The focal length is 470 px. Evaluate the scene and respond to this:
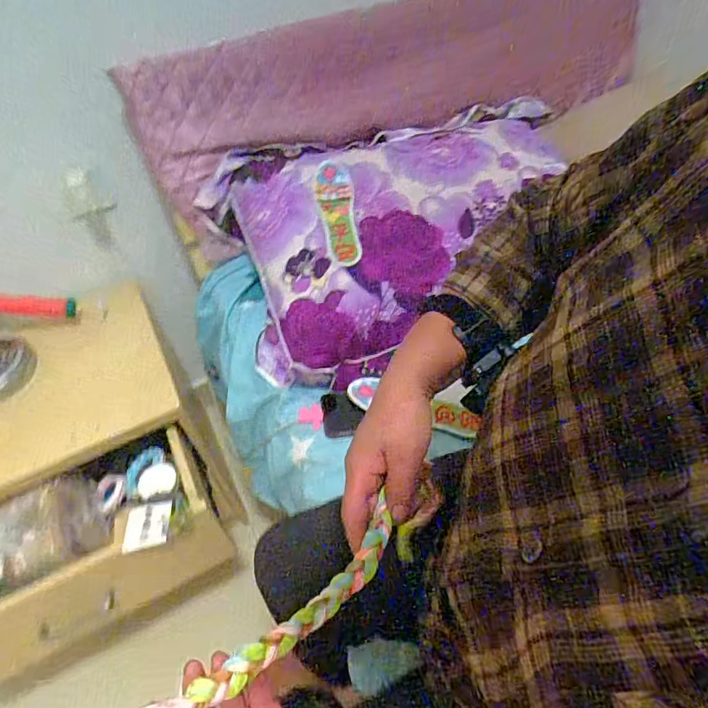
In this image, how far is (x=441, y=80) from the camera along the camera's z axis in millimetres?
970

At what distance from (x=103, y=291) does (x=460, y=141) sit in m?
0.802

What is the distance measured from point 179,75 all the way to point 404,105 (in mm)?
463

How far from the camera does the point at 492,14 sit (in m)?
0.870

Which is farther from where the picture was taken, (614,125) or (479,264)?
(614,125)

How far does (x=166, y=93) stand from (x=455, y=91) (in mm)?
598

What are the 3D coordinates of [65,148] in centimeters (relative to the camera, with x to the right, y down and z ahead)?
(-46.2, -33.0, 75.8)

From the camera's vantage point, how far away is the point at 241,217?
2.726 feet

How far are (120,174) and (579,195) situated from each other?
0.759 meters

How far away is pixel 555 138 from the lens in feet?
3.904

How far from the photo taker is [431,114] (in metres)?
1.071

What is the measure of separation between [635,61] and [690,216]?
1.213 meters

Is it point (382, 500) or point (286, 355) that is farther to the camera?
point (286, 355)

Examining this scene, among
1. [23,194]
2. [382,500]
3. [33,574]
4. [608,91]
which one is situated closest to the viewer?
[382,500]

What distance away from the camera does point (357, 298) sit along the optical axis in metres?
0.765

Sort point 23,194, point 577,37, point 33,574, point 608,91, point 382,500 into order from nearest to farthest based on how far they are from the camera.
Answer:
point 382,500, point 33,574, point 23,194, point 577,37, point 608,91

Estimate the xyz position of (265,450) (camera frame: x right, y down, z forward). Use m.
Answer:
(-0.143, 0.156, 0.765)

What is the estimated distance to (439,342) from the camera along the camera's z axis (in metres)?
0.383

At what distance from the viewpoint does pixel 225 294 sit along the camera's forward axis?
36.07 inches

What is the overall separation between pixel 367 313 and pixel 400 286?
0.072 meters

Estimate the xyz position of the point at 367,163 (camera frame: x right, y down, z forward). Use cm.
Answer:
(2.5, -35.6, 88.4)

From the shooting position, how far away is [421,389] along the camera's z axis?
368 millimetres

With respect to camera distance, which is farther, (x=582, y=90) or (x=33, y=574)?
(x=582, y=90)
